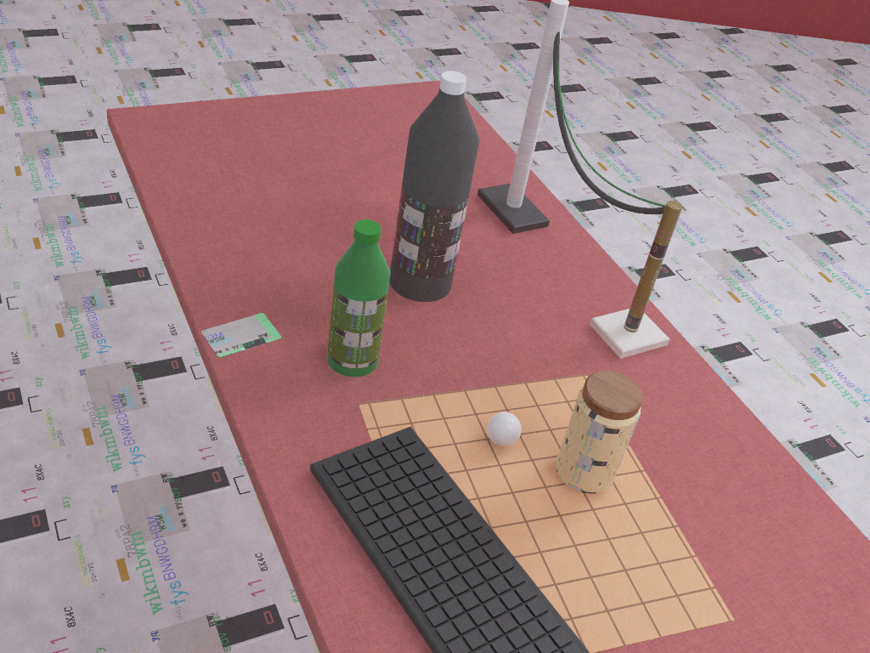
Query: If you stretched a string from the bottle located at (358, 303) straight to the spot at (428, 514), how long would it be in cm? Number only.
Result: 26
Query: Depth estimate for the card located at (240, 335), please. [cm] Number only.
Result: 122
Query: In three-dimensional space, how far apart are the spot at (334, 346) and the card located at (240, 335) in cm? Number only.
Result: 13
